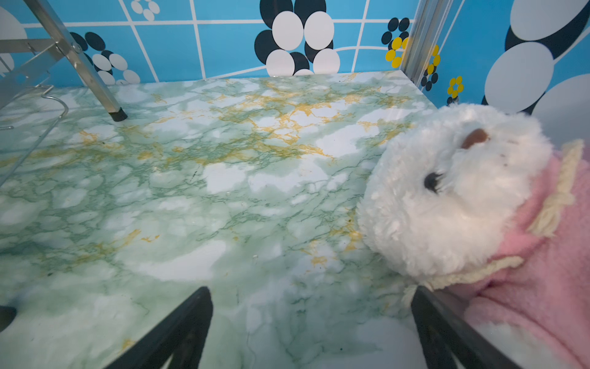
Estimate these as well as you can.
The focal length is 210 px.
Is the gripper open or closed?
It's open.
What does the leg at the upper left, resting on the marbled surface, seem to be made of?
It seems to be made of shiny metal, with a dark tip at the bottom.
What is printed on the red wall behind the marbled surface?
The wall is blue, with flower shapes on it.
Describe the move, relative to the hand, that would put the fingertips at the spot @ x=83, y=70. In cm, please. Positive means right and up and forward.
(-25.4, 8.8, 19.4)
